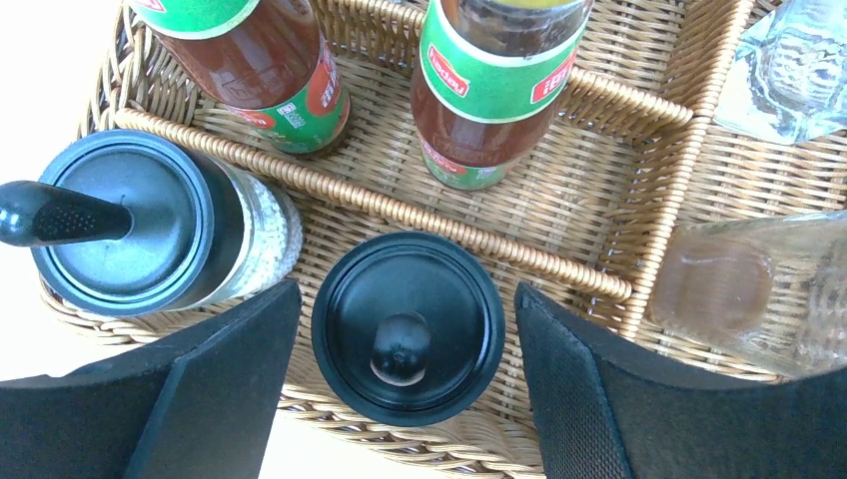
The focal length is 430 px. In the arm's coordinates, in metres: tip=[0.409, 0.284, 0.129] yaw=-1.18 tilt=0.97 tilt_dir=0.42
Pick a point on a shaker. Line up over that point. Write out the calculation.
Shaker: pixel (157, 232)
Spot straight below the gripper: (402, 293)
Offset right in the image ≈ -0.077 m
Offset up in the image ≈ 0.020 m
Image right, in the arm's axes = (cos(yaw), sin(yaw)) = (cos(-1.18), sin(-1.18)) = (0.381, -0.925)
Image up, in the arm's axes = (-sin(yaw), cos(yaw)) = (0.925, 0.381)
Move = offset right × image right + offset up × image up = -0.077 × (0.381, -0.925) + 0.020 × (0.925, 0.381) = (-0.011, 0.079) m
Target = tip + move = (0.409, 0.284) + (-0.011, 0.079) = (0.398, 0.363) m
Distance to move = √((-0.011)² + 0.079²) = 0.080 m
Lined up to begin with (within 0.02 m)? 0.080 ≥ 0.02, so no
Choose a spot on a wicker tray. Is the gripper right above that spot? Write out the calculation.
Wicker tray: pixel (565, 230)
Spot straight below the gripper: (402, 293)
Offset right in the image ≈ 0.085 m
Offset up in the image ≈ 0.032 m
Image right, in the arm's axes = (cos(yaw), sin(yaw)) = (cos(-1.18), sin(-1.18)) = (0.381, -0.925)
Image up, in the arm's axes = (-sin(yaw), cos(yaw)) = (0.925, 0.381)
Move = offset right × image right + offset up × image up = 0.085 × (0.381, -0.925) + 0.032 × (0.925, 0.381) = (0.062, -0.066) m
Target = tip + move = (0.409, 0.284) + (0.062, -0.066) = (0.471, 0.218) m
Distance to move = √(0.062² + (-0.066)²) = 0.091 m
Lined up (within 0.02 m)? 0.091 ≥ 0.02, so no
